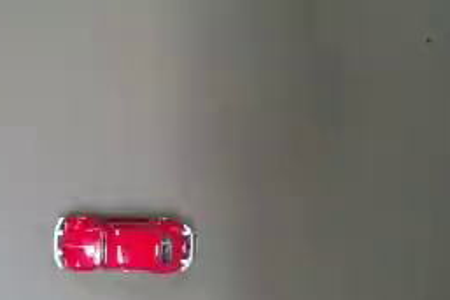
The span of the red toy car from edge to edge is forty-two millimetres.
Seen from the camera, the red toy car lies at a depth of five hundred sixty-one millimetres.
The span of the red toy car along its longest direction is one hundred sixteen millimetres.
